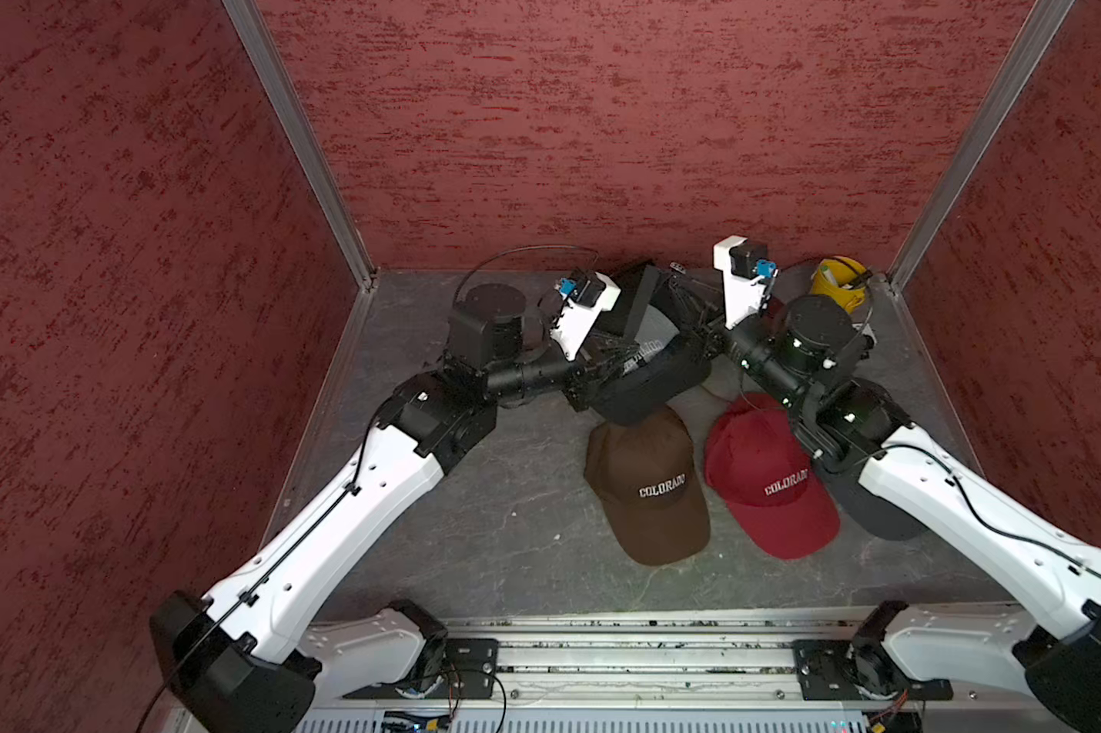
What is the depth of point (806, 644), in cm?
77.4
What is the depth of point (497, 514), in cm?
89.6
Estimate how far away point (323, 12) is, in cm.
84.9
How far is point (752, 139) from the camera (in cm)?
100.3
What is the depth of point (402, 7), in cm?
83.6
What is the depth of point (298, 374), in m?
1.020
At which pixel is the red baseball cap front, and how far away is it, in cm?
(762, 473), 85.6 cm
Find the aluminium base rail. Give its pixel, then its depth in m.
(627, 660), 0.770 m
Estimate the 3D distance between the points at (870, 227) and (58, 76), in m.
1.266
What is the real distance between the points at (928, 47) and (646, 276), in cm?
65.5
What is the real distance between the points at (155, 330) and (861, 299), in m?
1.127
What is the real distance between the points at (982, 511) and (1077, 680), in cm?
12.7
